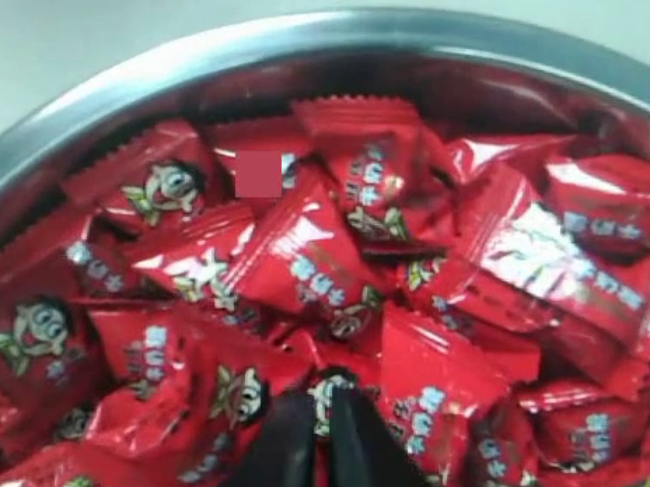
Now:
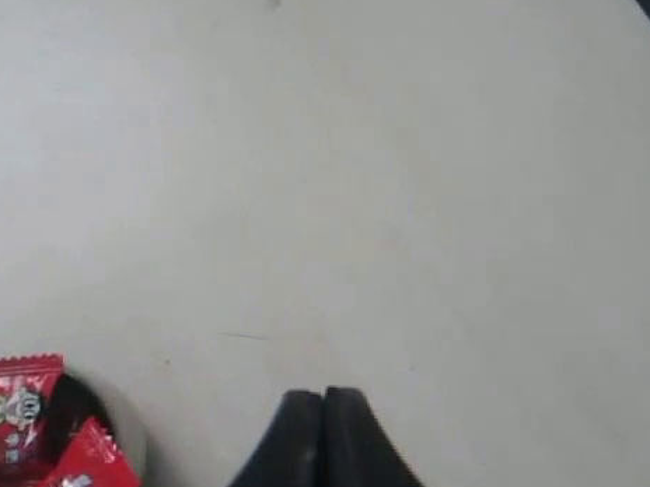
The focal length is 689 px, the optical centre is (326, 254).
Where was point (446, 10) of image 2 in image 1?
out of view
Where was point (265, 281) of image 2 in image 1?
out of view
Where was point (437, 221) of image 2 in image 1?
out of view
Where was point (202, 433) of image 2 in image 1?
out of view
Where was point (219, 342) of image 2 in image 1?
out of view
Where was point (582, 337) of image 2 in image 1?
out of view
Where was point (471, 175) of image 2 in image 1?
out of view
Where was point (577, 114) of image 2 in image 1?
out of view
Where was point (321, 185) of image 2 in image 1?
out of view
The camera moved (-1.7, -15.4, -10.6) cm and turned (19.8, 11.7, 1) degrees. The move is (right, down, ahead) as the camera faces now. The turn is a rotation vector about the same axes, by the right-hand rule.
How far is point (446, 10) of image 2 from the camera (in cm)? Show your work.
Same point in image 1: out of view, so can't triangulate
Depth ≈ 37.6 cm
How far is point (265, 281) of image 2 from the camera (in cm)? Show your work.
Same point in image 1: out of view, so can't triangulate
Depth ≈ 31.7 cm
